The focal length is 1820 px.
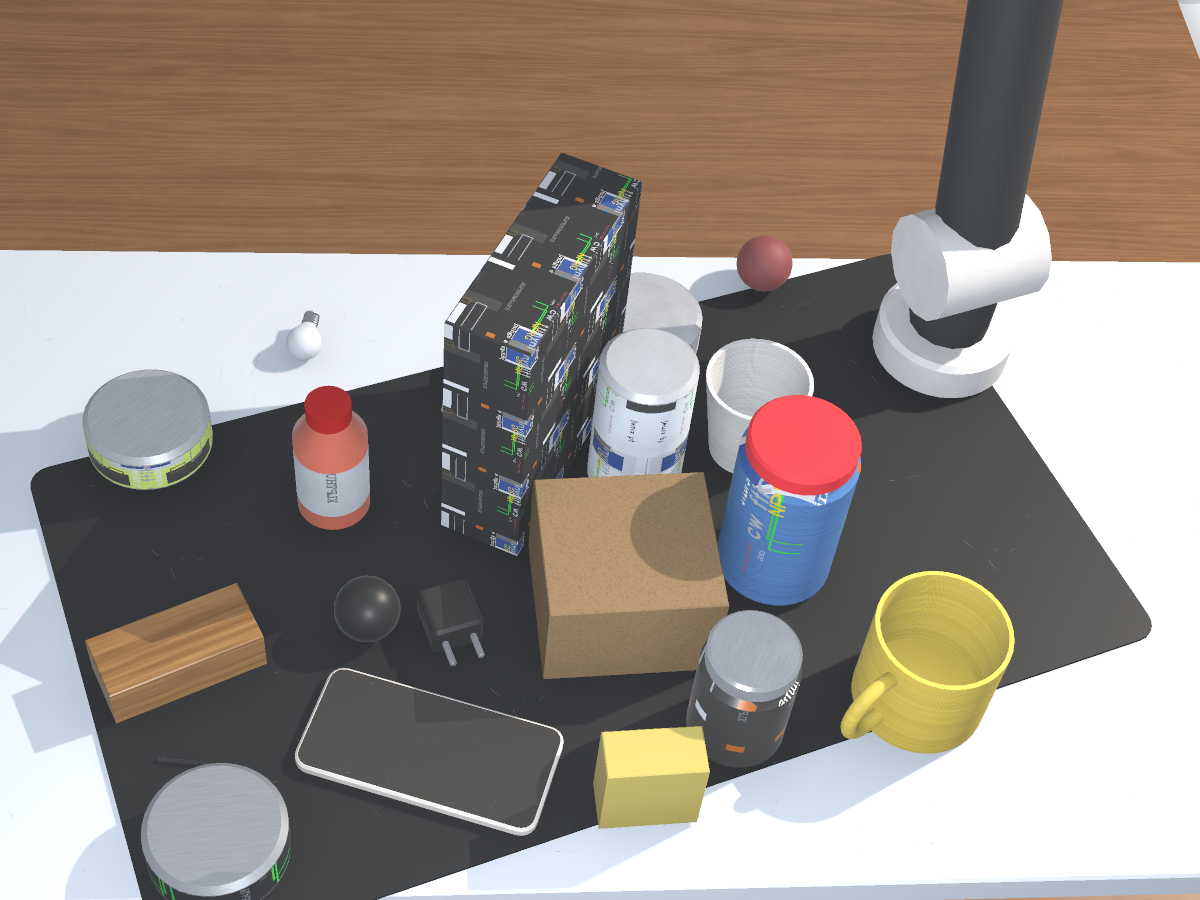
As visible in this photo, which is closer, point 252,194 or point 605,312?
point 605,312

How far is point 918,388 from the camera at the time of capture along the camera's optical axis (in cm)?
135.0

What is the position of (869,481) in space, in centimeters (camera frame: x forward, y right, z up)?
(130.2, 19.2, -2.2)

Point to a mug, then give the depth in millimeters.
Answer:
(937, 648), 1214 millimeters

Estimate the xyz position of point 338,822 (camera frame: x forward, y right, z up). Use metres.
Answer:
(1.107, -0.159, -0.226)

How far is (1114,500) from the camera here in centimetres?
131.1

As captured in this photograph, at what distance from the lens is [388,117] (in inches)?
102.17

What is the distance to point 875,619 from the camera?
113.3 centimetres

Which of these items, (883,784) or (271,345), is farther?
(271,345)

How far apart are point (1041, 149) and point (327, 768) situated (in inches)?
72.96

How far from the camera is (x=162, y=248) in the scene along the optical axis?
7.892ft

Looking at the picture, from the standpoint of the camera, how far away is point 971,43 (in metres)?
1.18

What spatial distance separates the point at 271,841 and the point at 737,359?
1.528ft

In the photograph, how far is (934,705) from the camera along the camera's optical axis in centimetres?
112.1

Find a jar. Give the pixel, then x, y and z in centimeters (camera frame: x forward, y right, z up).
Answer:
(789, 499), at (113.4, 11.8, -3.1)

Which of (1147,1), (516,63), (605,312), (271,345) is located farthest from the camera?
(1147,1)

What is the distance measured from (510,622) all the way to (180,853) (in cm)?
26.7

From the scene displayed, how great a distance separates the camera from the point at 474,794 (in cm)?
111.7

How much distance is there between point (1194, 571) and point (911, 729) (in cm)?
27.1
